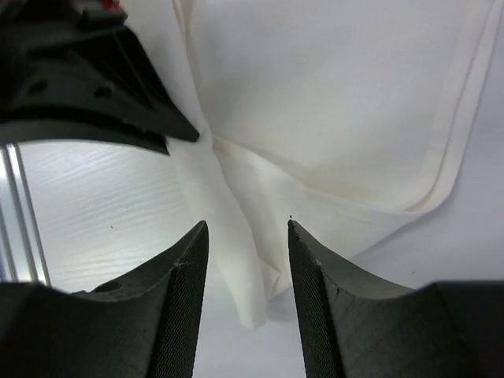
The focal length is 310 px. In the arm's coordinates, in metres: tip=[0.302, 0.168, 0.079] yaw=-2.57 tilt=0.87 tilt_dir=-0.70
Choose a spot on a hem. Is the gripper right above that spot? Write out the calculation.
Hem: pixel (453, 118)
Where the gripper would land: (279, 215)
Gap right in the image ≈ 0.102 m
Gap up in the image ≈ 0.059 m
Image right, in the arm's axes = (cos(yaw), sin(yaw)) = (cos(-2.57), sin(-2.57)) = (-0.841, -0.541)
Image up, in the arm's axes = (-sin(yaw), cos(yaw)) = (0.541, -0.841)
Move = gap right × image right + gap up × image up = 0.102 × (-0.841, -0.541) + 0.059 × (0.541, -0.841) = (-0.054, -0.105) m
Target = tip + move = (0.302, 0.168) + (-0.054, -0.105) = (0.248, 0.063) m
Distance to move = √((-0.054)² + (-0.105)²) = 0.118 m
Lined up (within 0.02 m)? 0.118 ≥ 0.02, so no
